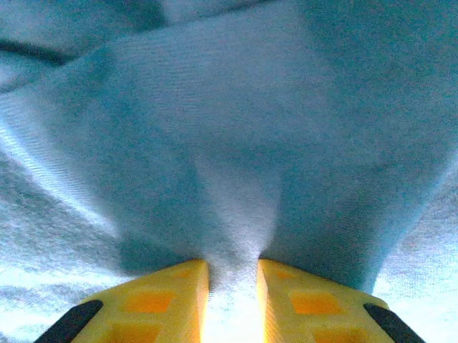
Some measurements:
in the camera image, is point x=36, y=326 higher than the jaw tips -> no
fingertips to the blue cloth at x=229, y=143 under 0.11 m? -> yes
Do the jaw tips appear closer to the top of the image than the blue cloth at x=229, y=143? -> no
